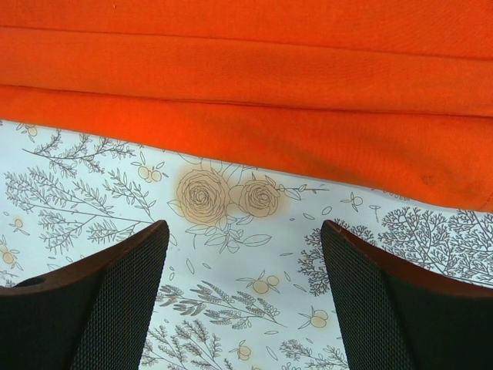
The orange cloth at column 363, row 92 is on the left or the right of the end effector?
right
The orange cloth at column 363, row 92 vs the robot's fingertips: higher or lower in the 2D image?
higher
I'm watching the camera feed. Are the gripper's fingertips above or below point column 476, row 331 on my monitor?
above
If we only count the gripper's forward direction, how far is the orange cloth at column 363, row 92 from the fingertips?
6.6 cm
